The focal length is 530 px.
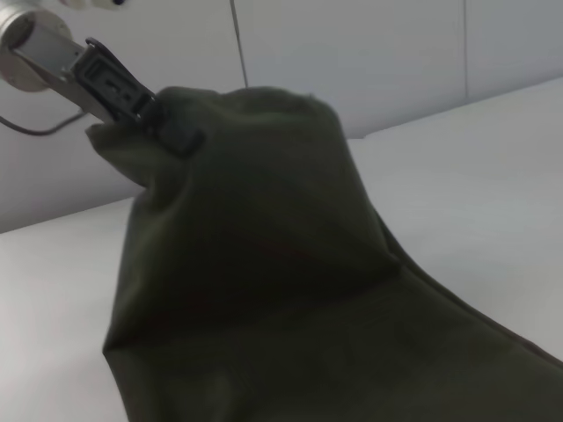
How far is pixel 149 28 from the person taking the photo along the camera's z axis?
69.6 centimetres

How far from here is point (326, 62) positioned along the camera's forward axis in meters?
0.796

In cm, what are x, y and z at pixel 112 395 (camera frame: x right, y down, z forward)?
(-11.6, 12.1, 35.8)

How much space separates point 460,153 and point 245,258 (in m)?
0.404

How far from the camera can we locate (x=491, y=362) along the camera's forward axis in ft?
1.030

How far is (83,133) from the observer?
71.0 cm

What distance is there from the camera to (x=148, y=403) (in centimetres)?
33.2

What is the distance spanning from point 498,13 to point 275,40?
1.276 ft

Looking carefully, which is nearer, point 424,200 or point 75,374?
point 75,374

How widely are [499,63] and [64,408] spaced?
845 millimetres

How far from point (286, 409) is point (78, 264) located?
1.111ft

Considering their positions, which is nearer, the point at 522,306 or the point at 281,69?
the point at 522,306

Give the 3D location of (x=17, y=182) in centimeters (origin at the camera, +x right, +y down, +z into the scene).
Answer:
(-35.2, -4.0, 70.3)

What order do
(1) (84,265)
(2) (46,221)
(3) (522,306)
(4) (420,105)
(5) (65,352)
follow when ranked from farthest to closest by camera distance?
(4) (420,105) > (2) (46,221) > (1) (84,265) > (5) (65,352) > (3) (522,306)

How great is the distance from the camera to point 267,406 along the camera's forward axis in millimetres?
311

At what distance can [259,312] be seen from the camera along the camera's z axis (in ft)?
1.270

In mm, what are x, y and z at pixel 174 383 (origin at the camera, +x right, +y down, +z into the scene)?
(-72, 110, 344)

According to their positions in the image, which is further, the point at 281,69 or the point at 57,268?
the point at 281,69

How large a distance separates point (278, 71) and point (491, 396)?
0.583 m

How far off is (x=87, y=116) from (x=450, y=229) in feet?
1.599

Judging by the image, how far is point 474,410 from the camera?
0.284 m

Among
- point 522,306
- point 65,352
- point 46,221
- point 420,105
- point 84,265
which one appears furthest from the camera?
point 420,105

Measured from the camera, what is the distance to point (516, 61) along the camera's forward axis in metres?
0.923
